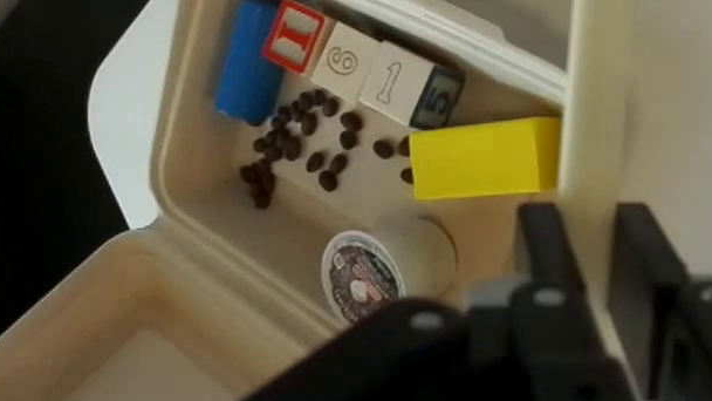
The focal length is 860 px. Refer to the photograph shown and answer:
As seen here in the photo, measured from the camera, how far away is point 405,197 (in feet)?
1.373

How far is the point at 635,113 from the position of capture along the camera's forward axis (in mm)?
345

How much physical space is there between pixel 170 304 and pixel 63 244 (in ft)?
2.284

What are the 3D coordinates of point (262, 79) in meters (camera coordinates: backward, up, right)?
(-0.452, 0.063, -0.048)

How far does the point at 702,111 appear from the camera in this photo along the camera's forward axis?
32.8cm

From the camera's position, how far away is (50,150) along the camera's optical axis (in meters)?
1.117

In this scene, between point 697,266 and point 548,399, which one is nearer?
point 548,399

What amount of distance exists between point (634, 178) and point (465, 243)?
87 millimetres

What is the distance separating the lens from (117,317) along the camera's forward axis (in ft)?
1.559

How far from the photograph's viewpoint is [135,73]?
0.538m

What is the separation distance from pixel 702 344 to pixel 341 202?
33.8 centimetres

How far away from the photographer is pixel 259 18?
1.434ft

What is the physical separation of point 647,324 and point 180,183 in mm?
375

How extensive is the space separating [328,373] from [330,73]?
30.2cm

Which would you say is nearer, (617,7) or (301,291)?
(617,7)

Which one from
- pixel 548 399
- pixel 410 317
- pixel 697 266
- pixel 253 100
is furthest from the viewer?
pixel 253 100

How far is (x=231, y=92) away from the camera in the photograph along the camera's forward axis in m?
0.454

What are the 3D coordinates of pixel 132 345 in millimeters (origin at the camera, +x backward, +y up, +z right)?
(-470, -77, -118)

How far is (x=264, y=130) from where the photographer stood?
47.7 centimetres

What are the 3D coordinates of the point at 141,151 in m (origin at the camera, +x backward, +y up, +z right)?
(-0.538, 0.030, -0.131)

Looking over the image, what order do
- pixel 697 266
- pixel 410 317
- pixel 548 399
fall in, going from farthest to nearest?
pixel 697 266 → pixel 410 317 → pixel 548 399

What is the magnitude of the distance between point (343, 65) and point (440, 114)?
5.0 cm

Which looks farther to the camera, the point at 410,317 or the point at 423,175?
the point at 423,175
